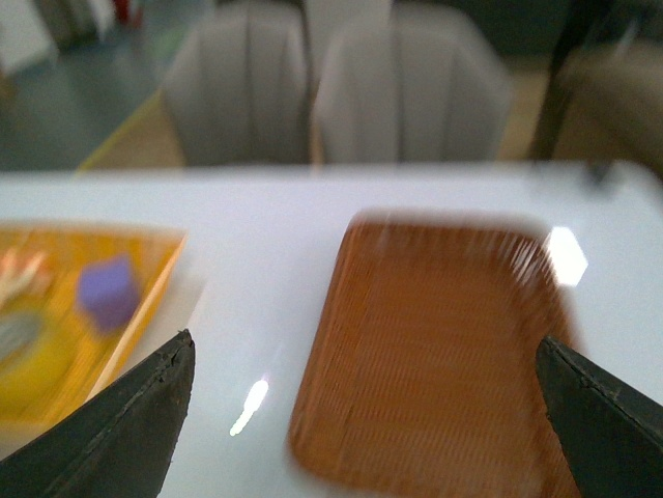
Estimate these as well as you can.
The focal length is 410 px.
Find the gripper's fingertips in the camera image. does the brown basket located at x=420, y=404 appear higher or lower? lower
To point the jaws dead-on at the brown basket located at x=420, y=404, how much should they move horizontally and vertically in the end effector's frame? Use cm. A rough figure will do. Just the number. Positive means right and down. +8, +26
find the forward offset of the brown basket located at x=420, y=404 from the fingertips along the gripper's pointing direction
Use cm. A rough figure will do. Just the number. 20
